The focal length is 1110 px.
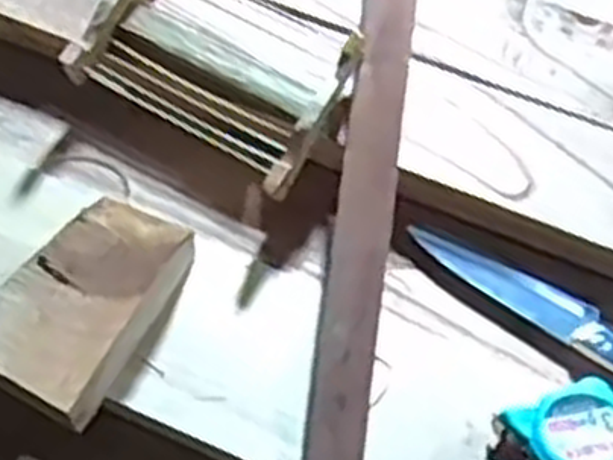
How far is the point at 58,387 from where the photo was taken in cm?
55.2

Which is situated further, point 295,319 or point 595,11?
point 595,11

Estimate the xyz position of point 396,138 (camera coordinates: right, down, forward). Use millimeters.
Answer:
(50, -51, 625)

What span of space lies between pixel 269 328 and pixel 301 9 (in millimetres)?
197

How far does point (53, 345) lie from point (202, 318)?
0.088 m

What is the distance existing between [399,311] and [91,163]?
0.203m

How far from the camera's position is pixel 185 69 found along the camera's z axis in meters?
0.637

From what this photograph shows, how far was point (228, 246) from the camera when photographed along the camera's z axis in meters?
0.631

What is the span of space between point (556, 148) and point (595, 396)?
0.483ft

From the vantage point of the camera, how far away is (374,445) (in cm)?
59.3

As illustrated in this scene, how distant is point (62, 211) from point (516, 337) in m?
0.262

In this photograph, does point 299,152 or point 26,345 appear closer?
point 26,345

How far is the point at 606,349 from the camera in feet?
1.985

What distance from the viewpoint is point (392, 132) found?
2.052 feet

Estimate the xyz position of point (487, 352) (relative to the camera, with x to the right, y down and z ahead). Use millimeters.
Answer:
(98, 67, 615)

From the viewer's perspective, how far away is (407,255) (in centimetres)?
63.0

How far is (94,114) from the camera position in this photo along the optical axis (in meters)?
0.663

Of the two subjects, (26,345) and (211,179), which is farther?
(211,179)

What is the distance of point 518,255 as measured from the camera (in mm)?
625

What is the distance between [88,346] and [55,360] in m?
0.018

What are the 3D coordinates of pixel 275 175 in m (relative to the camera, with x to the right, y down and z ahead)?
(-0.017, -0.030, 0.616)
